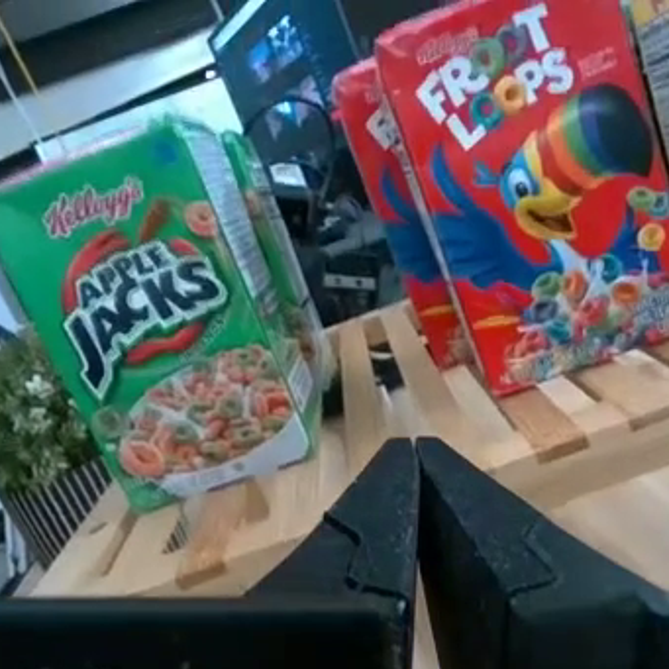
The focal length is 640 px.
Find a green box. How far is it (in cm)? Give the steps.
Position in the image: (118, 226)
Endpoints: (89, 151), (225, 483)
Size in the image = sqrt((225 - 89)^2 + (483 - 151)^2) = 359 px
Actual size ≈ 12.1 cm
Depth = focal length * actual size / size in the image = 640 * 12.1 / 359 = 21.6 cm
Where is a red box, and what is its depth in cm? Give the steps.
Position in the image: (511, 75)
Endpoints: (430, 214), (657, 146)
Size in the image = sqrt((657 - 430)^2 + (214 - 146)^2) = 237 px
Actual size ≈ 7.3 cm
Depth = focal length * actual size / size in the image = 640 * 7.3 / 237 = 19.7 cm
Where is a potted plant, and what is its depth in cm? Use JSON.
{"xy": [18, 438], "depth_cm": 50.4}
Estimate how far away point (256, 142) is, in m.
1.596
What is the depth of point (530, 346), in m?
0.214
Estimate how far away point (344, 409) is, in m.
0.266
